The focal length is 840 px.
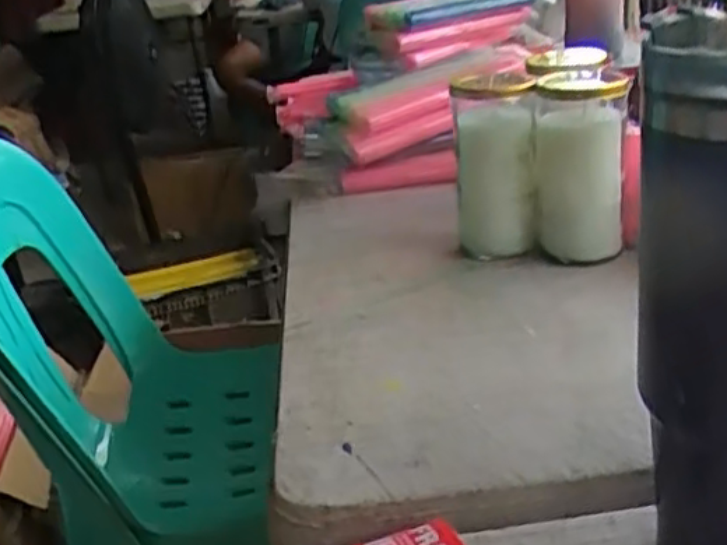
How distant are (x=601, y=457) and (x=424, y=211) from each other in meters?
0.43

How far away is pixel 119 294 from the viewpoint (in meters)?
1.08

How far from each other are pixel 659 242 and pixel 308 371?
0.950ft

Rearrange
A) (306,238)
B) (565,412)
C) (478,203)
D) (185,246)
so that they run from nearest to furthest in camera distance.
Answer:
1. (565,412)
2. (478,203)
3. (306,238)
4. (185,246)

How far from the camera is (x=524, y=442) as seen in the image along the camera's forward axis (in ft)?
1.57

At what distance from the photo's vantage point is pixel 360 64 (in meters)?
1.14

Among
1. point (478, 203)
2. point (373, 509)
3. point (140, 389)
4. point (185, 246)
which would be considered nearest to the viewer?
point (373, 509)

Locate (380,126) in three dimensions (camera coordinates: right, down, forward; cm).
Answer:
(1.9, -15.9, 91.5)

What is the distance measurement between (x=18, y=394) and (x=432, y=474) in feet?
1.39

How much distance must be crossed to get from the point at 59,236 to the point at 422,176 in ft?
1.47

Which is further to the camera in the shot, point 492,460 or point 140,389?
point 140,389

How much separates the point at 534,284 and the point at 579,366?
0.419 ft

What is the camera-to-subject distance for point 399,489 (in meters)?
0.45

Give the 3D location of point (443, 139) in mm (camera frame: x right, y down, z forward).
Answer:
(88, -146, 918)

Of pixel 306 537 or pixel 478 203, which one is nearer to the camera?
pixel 306 537

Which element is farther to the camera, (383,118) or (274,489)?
(383,118)

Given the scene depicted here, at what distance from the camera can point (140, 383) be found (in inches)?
42.64

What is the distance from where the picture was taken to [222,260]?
228.7 centimetres

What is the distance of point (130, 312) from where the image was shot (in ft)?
3.54

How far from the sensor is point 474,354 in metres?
0.57

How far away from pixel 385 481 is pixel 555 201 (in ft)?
1.07

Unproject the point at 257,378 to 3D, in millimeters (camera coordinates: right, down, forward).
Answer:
(-138, 138, 1095)

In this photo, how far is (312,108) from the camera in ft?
3.62
